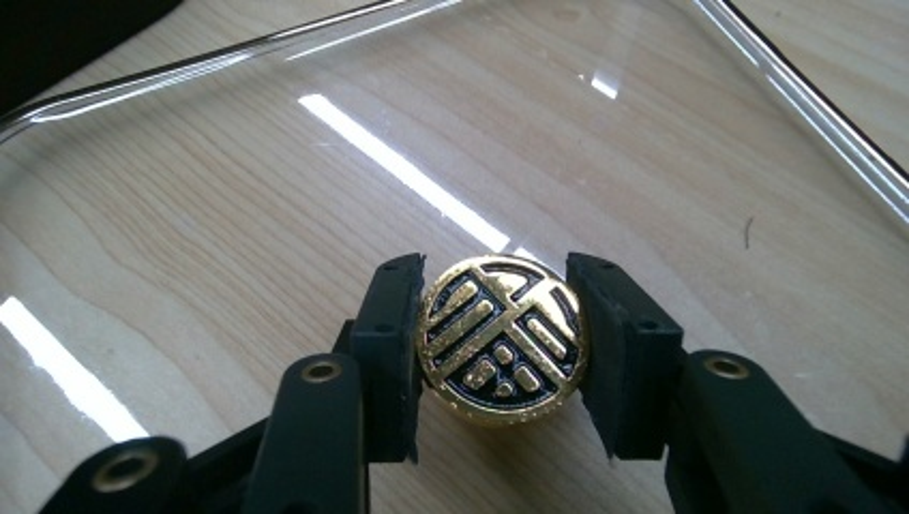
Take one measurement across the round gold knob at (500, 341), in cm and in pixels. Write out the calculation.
Actual span ≈ 3.1 cm
Edge pixels: (482, 258), (518, 421)
Span in the image = √((518 − 482)² + (421 − 258)²) = 167 px
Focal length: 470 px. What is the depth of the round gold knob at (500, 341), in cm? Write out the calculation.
Distance = focal length × actual span / span in the image = 470 × 3.1 / 167 = 8.7 cm
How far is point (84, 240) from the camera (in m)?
0.135
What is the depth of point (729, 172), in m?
0.143
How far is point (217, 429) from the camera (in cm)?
11.2
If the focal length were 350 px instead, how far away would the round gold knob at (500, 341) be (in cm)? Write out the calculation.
Distance = focal length × actual span / span in the image = 350 × 3.1 / 167 = 6.5 cm
